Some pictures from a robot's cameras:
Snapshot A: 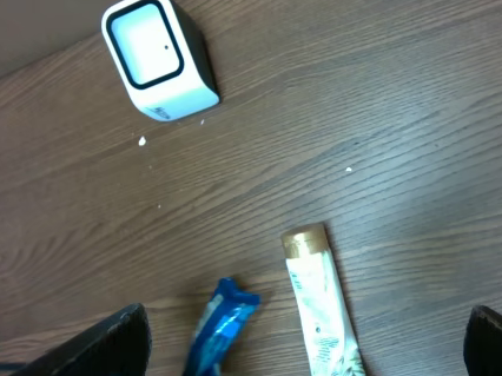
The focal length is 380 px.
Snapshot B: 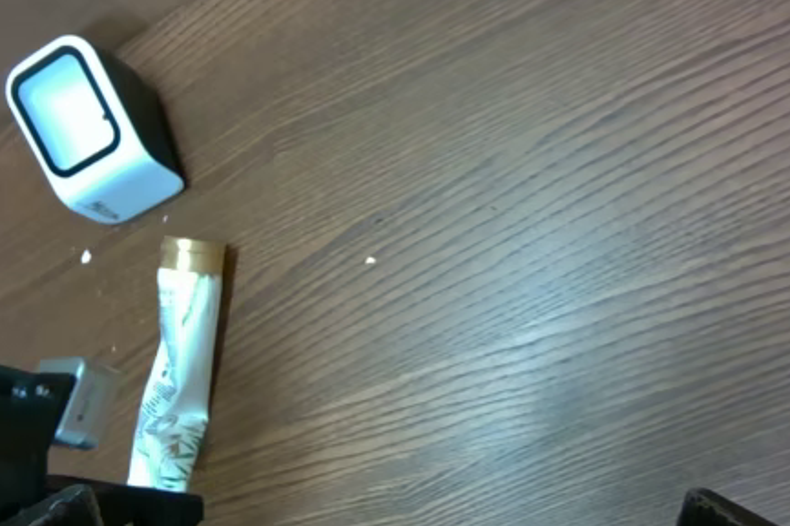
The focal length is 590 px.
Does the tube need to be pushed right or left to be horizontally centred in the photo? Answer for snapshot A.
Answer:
Left.
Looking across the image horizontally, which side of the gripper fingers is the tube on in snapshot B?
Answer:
Left.
